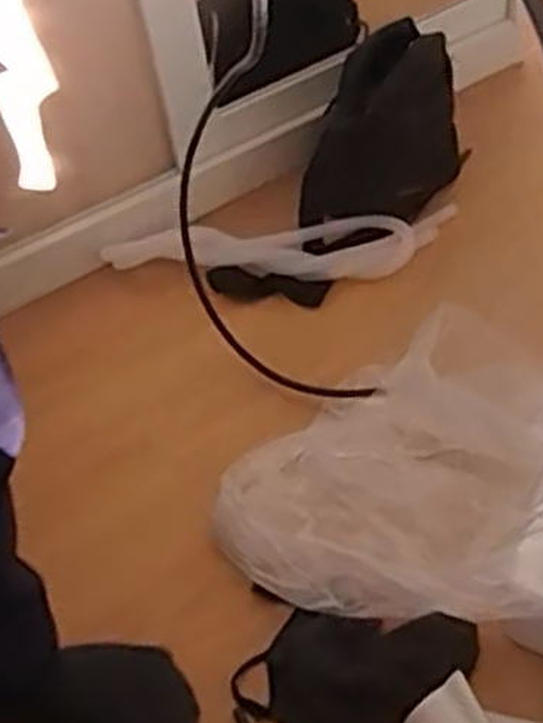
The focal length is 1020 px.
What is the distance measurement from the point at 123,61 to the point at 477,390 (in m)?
0.597

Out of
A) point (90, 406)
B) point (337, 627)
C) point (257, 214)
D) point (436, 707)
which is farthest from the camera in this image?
point (257, 214)

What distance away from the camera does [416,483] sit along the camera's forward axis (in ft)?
3.768

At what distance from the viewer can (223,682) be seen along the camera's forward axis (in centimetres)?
106.1

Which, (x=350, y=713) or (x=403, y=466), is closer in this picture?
(x=350, y=713)

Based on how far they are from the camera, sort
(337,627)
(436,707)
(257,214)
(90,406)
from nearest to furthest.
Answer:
(436,707), (337,627), (90,406), (257,214)

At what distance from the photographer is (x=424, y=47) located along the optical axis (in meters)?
1.319

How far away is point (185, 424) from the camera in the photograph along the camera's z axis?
4.076 ft

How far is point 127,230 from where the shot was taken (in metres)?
1.382

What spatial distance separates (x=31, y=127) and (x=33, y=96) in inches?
1.61

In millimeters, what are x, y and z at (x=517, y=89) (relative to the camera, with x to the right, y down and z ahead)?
(406, -447, 1615)

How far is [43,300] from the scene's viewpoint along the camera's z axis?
134.5 centimetres

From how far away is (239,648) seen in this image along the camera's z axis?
108.0cm

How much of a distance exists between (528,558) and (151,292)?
605mm

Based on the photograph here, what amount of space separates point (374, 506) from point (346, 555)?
65 mm

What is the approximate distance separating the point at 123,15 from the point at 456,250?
0.565 m

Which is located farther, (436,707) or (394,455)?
(394,455)

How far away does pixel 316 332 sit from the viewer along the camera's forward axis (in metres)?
1.301

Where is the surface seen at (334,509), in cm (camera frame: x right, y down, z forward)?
(6.7, 15.1, 109.7)

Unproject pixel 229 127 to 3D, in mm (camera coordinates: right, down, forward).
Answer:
(-59, -320, 1374)

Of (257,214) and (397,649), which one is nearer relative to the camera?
(397,649)

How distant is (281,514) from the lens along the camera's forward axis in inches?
43.84

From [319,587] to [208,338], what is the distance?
0.366 meters
